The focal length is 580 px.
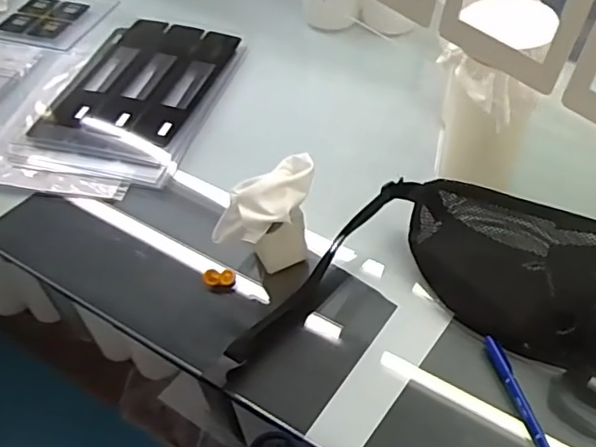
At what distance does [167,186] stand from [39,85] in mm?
351

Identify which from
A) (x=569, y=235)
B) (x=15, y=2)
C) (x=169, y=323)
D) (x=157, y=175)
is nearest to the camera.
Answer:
(x=569, y=235)

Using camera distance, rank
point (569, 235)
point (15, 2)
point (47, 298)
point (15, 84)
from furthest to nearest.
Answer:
point (47, 298), point (15, 2), point (15, 84), point (569, 235)

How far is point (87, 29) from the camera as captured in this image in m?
1.137

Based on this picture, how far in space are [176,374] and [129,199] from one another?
602 mm

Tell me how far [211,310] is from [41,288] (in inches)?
33.11

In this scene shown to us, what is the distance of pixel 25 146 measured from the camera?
923 millimetres

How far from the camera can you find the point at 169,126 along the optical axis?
2.905 ft

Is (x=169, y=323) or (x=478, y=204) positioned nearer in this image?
(x=478, y=204)

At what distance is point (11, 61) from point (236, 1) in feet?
1.537

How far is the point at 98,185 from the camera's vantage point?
0.842 metres

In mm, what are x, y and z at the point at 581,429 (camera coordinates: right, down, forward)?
(299, 218, 577)

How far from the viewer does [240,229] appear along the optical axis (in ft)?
1.991

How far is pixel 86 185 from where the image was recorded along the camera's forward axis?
848 mm

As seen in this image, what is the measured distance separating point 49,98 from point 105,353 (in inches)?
26.89

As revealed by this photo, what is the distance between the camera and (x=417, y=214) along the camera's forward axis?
0.685m

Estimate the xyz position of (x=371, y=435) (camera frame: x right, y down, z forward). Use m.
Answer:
(0.074, 0.212, 0.566)

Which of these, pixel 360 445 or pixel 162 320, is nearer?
pixel 360 445

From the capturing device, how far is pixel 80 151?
2.936 feet

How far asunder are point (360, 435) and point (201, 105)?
0.560m

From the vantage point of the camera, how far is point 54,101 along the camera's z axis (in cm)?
96.6

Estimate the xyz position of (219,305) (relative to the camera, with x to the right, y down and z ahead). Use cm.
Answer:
(-10.1, 10.9, 77.9)

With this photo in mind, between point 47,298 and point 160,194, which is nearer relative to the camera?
point 160,194
